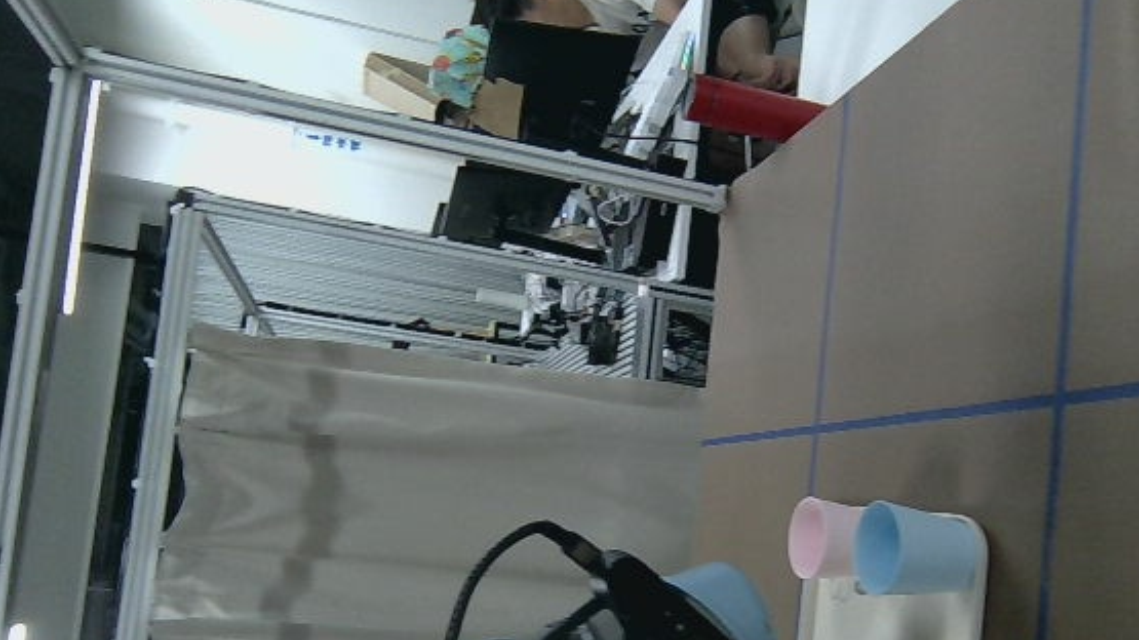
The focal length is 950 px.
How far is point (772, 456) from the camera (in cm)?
120.1
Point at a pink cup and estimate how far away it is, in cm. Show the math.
Pixel: (821, 530)
Edge pixels: (818, 577), (828, 502)
Size in the image = sqrt((828 - 818)^2 + (577 - 502)^2) = 76 px
Real size ≈ 6.9 cm
Depth = focal length * real size / size in the image = 950 * 6.9 / 76 = 86.2 cm
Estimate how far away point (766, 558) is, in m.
1.185
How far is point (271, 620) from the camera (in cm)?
185.1
